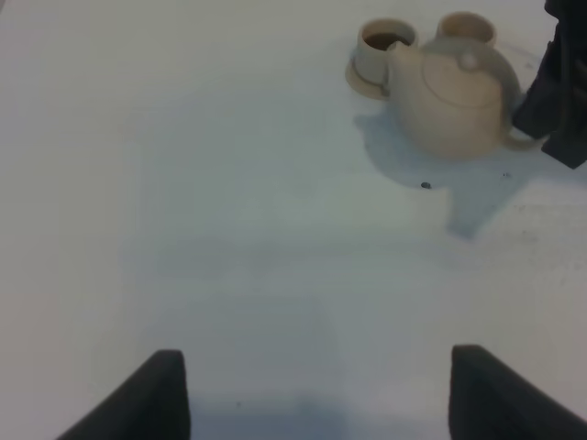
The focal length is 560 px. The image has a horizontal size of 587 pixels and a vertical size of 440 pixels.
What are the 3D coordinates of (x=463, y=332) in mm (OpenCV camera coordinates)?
(97, 65, 317)

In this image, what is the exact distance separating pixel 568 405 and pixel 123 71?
0.371 m

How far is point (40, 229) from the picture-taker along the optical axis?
1.131 ft

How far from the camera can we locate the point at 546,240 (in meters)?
0.356

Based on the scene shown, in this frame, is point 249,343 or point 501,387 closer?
point 501,387

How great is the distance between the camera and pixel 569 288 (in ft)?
1.102

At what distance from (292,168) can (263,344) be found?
0.419 feet

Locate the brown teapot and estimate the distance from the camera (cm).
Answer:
(454, 96), 32.6 cm

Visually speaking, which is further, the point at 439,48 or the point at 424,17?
the point at 424,17

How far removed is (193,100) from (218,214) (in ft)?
0.347

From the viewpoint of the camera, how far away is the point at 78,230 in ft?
1.133

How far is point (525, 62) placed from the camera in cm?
45.6

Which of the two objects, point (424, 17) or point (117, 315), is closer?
point (117, 315)

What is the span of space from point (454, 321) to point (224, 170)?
176 millimetres

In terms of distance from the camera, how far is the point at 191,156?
0.384 m

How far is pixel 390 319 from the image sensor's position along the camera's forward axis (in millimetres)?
320

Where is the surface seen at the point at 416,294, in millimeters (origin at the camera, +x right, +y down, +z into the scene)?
(73, 46, 330)

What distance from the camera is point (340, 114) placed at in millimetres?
414
